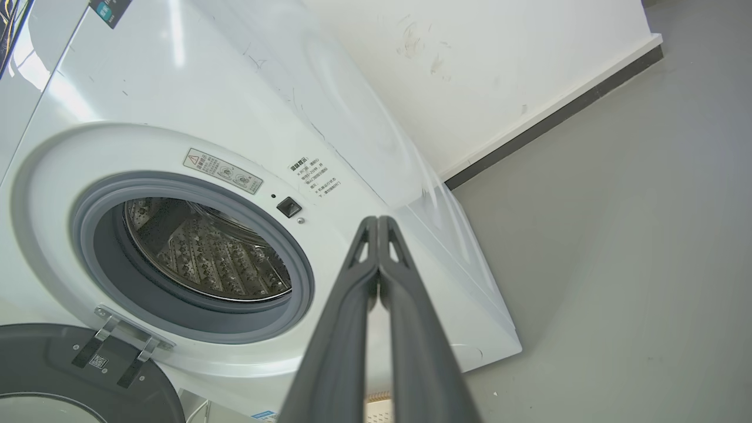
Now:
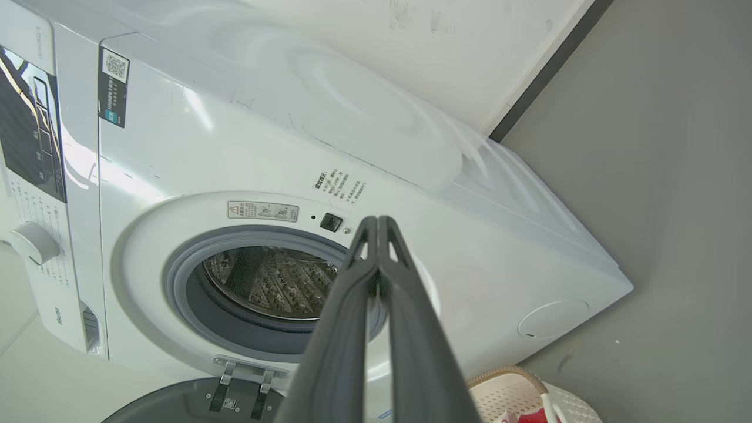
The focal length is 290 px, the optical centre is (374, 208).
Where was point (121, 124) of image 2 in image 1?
[111, 24]
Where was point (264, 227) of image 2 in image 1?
[218, 188]
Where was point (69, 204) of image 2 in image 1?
[3, 83]
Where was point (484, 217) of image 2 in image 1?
[429, 250]
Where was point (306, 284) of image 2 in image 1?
[223, 260]
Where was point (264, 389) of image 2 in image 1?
[143, 357]
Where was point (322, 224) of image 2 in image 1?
[279, 206]
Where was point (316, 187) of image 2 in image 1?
[291, 168]
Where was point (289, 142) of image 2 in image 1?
[284, 117]
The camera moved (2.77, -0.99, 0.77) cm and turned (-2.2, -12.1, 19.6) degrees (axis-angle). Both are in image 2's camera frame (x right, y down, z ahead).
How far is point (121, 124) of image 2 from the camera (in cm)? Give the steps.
Same point in image 1: (111, 24)
Lens distortion: too large to triangulate
Depth by eye ~ 26.3 cm
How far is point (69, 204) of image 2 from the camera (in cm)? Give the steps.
Same point in image 1: (3, 83)
Lens distortion: too large to triangulate
Depth by eye ~ 32.1 cm
